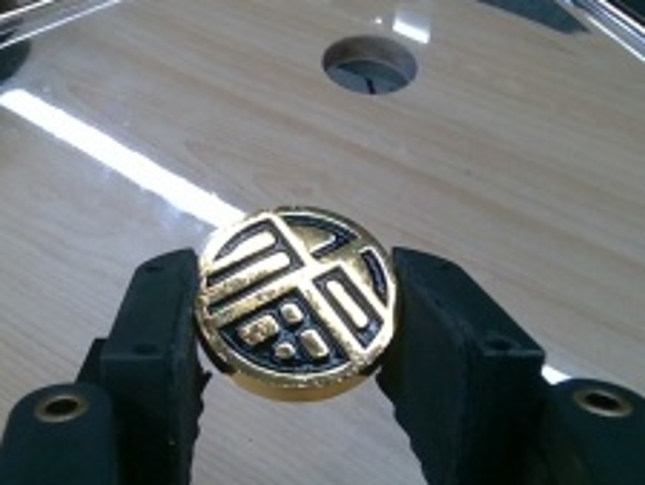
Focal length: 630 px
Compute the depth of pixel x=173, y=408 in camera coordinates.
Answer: approx. 2.8 inches
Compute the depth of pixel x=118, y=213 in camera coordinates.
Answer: approx. 10.4 inches
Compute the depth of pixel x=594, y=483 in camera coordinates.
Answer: approx. 2.4 inches
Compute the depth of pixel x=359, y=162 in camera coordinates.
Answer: approx. 11.6 inches
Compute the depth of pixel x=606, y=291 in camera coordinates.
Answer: approx. 10.3 inches
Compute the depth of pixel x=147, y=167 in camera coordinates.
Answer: approx. 11.1 inches
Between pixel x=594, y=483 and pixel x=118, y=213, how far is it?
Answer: approx. 9.3 inches
